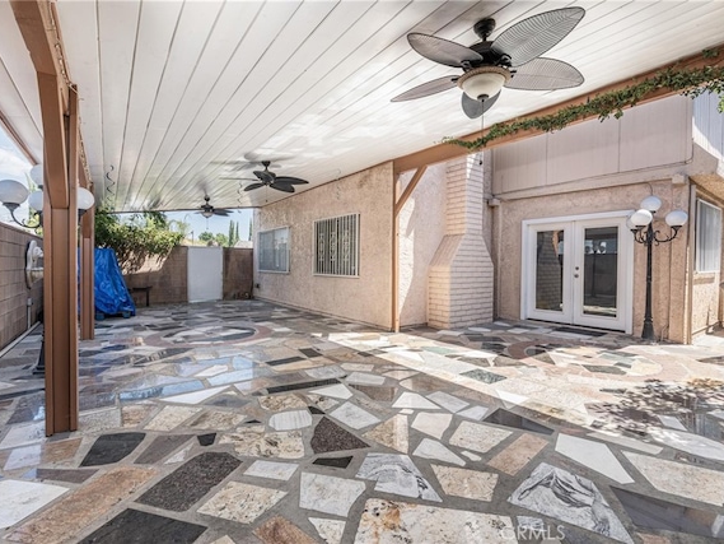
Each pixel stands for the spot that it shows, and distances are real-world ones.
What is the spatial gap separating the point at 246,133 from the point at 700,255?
705cm

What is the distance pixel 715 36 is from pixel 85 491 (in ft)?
16.0

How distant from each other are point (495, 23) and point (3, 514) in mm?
3847

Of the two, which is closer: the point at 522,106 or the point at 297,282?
the point at 522,106

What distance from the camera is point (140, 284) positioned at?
10037 millimetres

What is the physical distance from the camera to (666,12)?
2.40 meters

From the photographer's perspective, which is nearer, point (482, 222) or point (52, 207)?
point (52, 207)

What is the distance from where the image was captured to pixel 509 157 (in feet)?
24.6

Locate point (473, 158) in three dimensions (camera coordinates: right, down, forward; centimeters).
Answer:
(206, -208, 694)

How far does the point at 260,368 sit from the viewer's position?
4.14m

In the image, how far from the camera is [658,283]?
223 inches

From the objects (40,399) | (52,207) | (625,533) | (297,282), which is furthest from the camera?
(297,282)

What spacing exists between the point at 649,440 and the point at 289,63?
3.75 m

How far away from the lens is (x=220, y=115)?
4.07 meters

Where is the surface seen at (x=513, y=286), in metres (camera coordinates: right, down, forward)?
(3.03, 0.28, 7.54)

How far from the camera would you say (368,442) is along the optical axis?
96.5 inches

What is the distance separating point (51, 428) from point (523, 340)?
211 inches

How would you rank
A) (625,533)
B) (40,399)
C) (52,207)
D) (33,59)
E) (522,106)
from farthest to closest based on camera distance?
(522,106) > (40,399) > (52,207) > (33,59) > (625,533)

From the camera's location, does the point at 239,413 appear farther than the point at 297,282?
No

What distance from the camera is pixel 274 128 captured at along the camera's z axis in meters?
4.52

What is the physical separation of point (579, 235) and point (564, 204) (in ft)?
2.03

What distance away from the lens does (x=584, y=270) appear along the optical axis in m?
6.57

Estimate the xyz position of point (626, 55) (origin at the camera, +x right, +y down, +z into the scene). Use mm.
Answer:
(2074, -1694, 2940)
